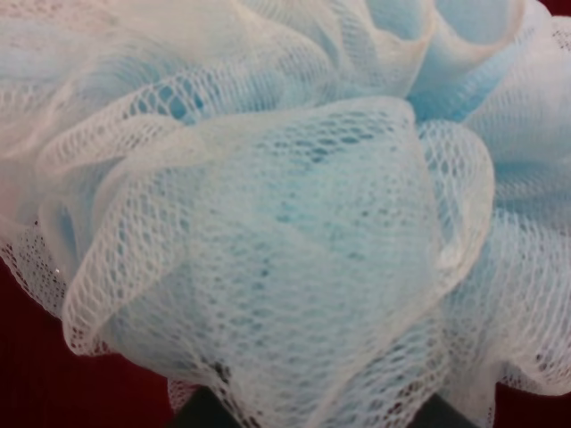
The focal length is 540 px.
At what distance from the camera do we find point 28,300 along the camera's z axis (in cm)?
42.8

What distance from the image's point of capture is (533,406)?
13.15 inches

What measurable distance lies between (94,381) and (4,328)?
0.09 meters

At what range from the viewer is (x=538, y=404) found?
1.097ft

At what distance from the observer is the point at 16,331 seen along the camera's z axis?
40.9cm

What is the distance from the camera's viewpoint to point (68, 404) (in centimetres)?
37.1

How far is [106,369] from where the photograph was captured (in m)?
0.38

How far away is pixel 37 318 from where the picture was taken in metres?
0.41

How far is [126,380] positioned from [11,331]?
10.6 cm

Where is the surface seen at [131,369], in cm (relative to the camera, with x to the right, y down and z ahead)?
(-10.8, 10.7, 37.9)

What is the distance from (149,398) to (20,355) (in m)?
0.11

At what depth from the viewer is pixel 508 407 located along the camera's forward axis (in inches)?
13.21

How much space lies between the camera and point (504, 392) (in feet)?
1.12

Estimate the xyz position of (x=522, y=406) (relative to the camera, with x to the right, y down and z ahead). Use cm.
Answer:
(14.3, 11.7, 33.5)

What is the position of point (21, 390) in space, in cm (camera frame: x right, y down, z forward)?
(-18.5, 12.2, 38.2)

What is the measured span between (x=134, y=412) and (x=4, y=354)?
11.5 centimetres
